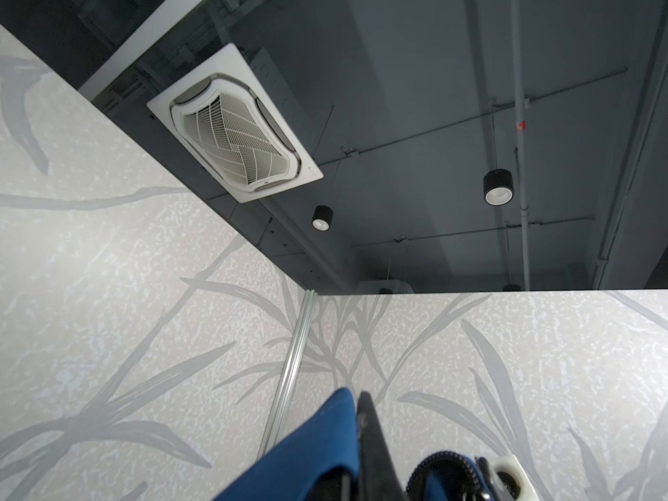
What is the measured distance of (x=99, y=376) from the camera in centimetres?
48.9

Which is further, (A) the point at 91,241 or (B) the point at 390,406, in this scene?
(B) the point at 390,406

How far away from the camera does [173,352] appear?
0.587 m

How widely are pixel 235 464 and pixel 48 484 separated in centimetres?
34.7

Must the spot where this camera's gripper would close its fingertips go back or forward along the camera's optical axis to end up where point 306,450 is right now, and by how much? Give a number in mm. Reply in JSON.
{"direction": "back", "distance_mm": 17}

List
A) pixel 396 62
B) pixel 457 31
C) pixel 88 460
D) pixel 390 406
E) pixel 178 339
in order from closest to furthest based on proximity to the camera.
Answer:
pixel 88 460 < pixel 178 339 < pixel 390 406 < pixel 457 31 < pixel 396 62

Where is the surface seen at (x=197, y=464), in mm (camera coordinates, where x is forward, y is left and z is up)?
(609, 286, -420)

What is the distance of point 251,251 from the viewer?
30.34 inches

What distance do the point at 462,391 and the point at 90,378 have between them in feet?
2.273

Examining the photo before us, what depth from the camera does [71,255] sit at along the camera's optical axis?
1.548ft

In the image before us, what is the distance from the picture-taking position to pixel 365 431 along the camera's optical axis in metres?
0.076

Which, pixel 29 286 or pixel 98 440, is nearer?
pixel 29 286

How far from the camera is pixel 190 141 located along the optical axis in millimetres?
2192

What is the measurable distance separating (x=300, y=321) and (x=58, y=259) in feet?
1.909

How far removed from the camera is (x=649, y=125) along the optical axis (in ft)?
5.403

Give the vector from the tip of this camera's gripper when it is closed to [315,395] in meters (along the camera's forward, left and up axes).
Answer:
(0.679, 0.054, -0.320)

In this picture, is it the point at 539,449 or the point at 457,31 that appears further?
the point at 457,31

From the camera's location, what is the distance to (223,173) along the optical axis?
238.5cm

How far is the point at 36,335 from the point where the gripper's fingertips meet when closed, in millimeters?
556

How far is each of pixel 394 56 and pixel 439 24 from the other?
1.177 feet

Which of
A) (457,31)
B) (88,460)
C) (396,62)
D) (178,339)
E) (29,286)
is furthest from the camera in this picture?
(396,62)

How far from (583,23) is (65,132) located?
8.566ft

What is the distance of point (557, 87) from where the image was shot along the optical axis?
1.989m

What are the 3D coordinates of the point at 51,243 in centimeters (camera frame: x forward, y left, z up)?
(45.3, 43.0, 1.0)

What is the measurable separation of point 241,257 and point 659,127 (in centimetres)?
247.3

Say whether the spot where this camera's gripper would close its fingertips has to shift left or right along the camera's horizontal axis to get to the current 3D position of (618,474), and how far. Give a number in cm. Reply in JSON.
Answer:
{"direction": "right", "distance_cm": 45.6}

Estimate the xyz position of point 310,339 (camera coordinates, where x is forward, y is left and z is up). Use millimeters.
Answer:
(879, 71, -258)
